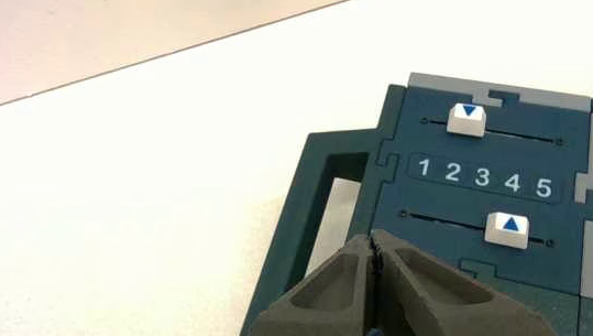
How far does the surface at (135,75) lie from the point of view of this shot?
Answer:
From the lens, the surface at (135,75) is about 449mm away.
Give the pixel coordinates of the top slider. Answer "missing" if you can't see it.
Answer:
(468,118)
